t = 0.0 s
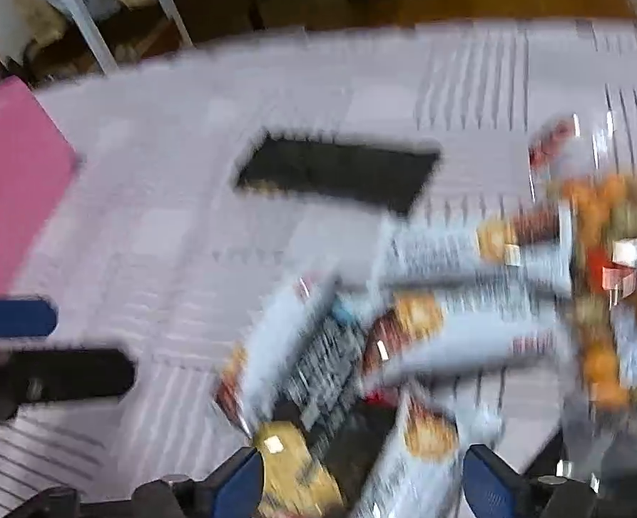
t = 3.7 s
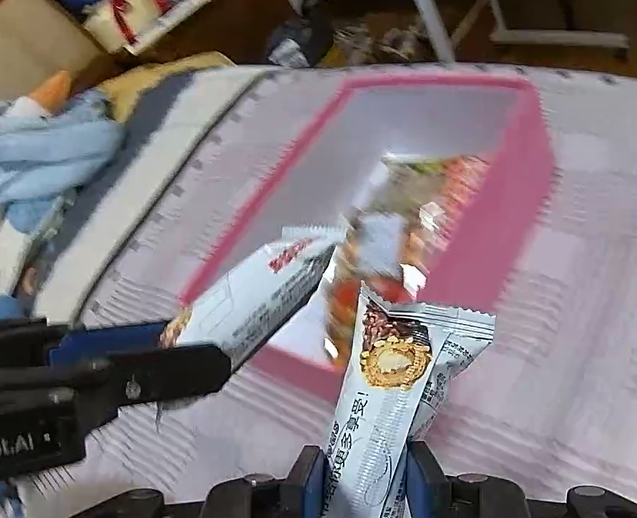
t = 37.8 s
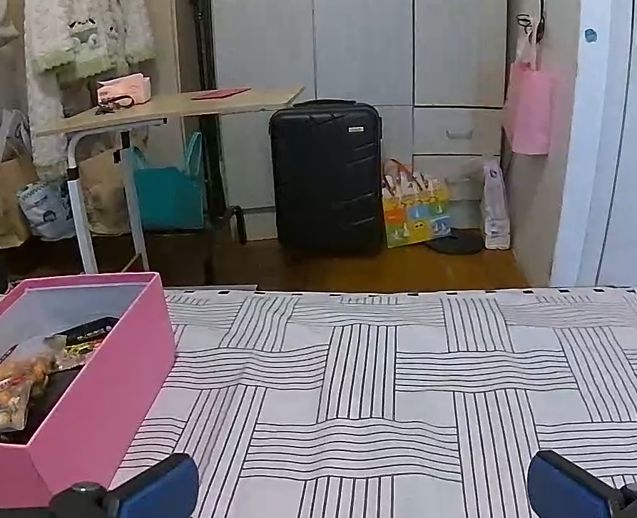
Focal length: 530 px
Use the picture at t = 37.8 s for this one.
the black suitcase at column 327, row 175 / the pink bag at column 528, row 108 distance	27.2 inches.
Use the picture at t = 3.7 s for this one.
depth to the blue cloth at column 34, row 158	36.6 inches.
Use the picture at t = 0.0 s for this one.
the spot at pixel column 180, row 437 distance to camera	10.4 inches.
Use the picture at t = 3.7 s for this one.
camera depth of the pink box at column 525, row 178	16.0 inches.
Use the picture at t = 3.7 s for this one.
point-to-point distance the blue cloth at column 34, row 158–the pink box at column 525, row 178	35.4 inches.
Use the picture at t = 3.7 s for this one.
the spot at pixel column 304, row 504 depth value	3.8 inches.
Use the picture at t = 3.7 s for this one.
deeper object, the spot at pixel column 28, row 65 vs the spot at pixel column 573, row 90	The spot at pixel column 28, row 65.
